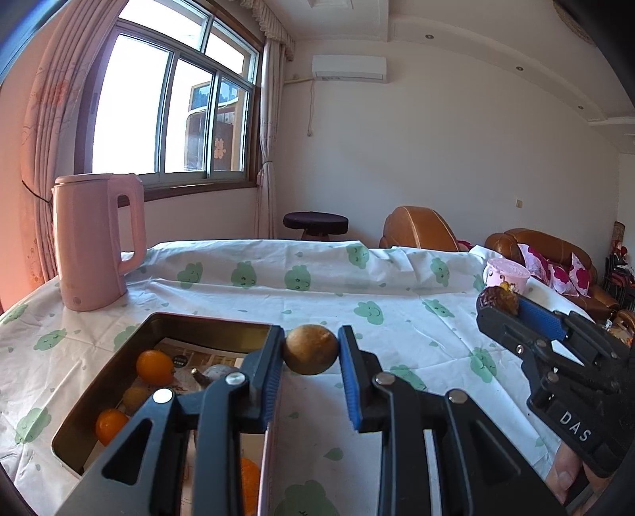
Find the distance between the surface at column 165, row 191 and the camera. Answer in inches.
46.3 inches from the camera.
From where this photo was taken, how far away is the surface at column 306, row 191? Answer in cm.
The camera is 249.7 centimeters from the surface at column 306, row 191.
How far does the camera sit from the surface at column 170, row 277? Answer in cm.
The depth is 37.5 centimeters.
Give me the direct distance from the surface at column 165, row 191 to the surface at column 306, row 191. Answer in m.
1.593 meters
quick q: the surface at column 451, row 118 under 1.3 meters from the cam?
No.
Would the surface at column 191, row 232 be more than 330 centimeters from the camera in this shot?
No.
